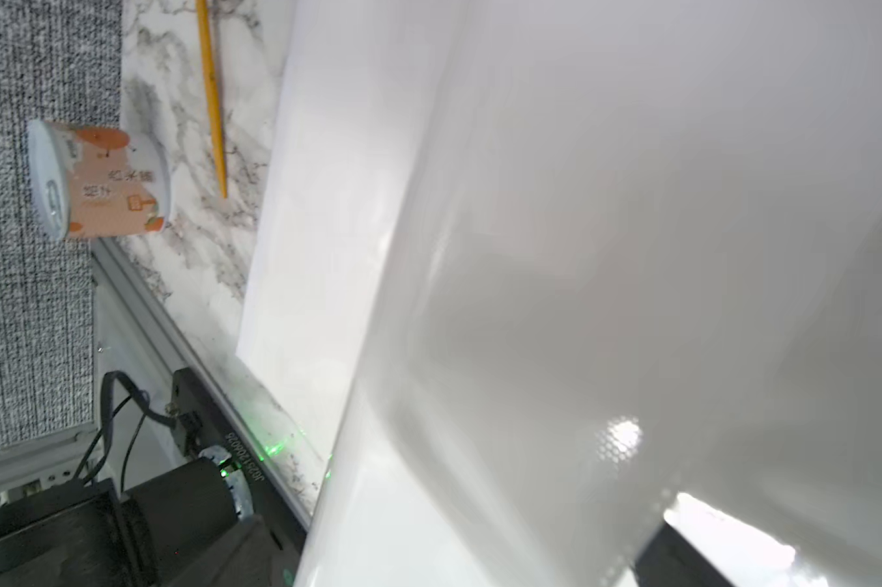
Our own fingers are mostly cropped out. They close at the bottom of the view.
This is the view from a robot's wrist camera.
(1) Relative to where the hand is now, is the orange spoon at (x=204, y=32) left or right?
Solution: Left.
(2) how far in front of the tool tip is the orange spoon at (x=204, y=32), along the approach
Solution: Approx. 22.7 cm.
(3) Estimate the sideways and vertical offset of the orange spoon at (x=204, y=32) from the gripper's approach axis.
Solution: Left: 14.8 cm and up: 10.4 cm.
